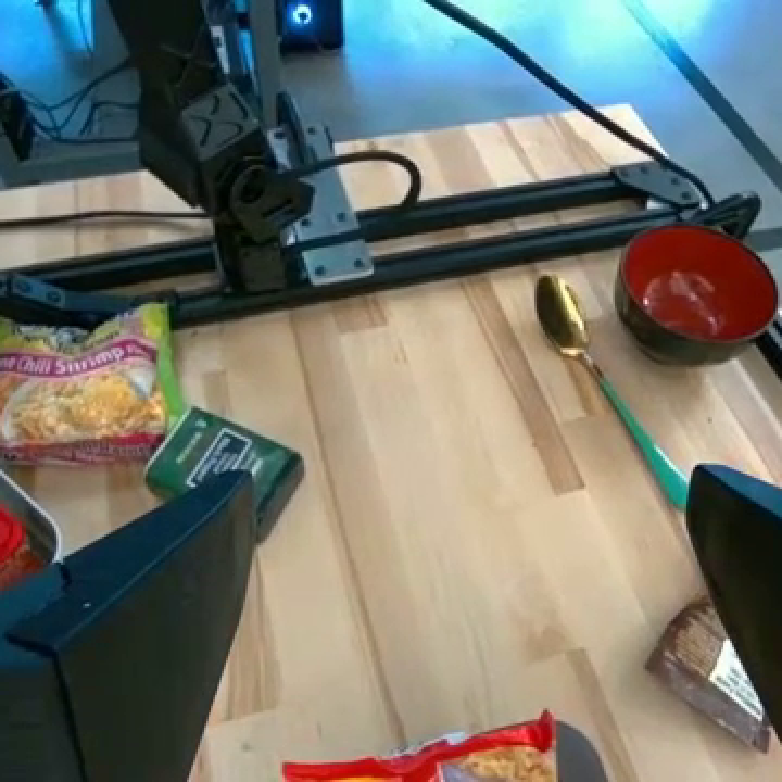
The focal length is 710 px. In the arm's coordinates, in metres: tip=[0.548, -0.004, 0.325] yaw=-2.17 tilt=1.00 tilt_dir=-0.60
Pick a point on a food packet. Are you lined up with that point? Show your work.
Food packet: pixel (81, 402)
Spot straight below the gripper: (447, 752)
Gap right in the picture: about -0.223 m
Gap up in the picture: about 0.200 m
Picture right, in the arm's axes = (cos(yaw), sin(yaw)) = (cos(-2.17), sin(-2.17)) = (-0.564, -0.826)
Picture up, in the arm's axes = (-sin(yaw), cos(yaw)) = (0.826, -0.564)
Move = gap right * picture right + gap up * picture up = -0.223 * (-0.564, -0.826) + 0.200 * (0.826, -0.564) = (0.291, 0.071) m
New position = tip + move = (0.548, -0.004) + (0.291, 0.071) = (0.839, 0.067) m
Distance to move = sqrt(0.291^2 + 0.071^2) = 0.300 m
Lined up (within 0.02 m)? 0.300 >= 0.02, so no
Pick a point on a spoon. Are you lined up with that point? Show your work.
Spoon: pixel (559, 305)
Spot straight below the gripper: (447, 752)
Gap right in the picture: about 0.093 m
Gap up in the picture: about 0.320 m
Picture right, in the arm's axes = (cos(yaw), sin(yaw)) = (cos(-2.17), sin(-2.17)) = (-0.564, -0.826)
Picture up, in the arm's axes = (-sin(yaw), cos(yaw)) = (0.826, -0.564)
Move = gap right * picture right + gap up * picture up = 0.093 * (-0.564, -0.826) + 0.320 * (0.826, -0.564) = (0.212, -0.257) m
New position = tip + move = (0.548, -0.004) + (0.212, -0.257) = (0.760, -0.261) m
Distance to move = sqrt(0.212^2 + (-0.257)^2) = 0.333 m
Lined up (within 0.02 m)? 0.333 >= 0.02, so no
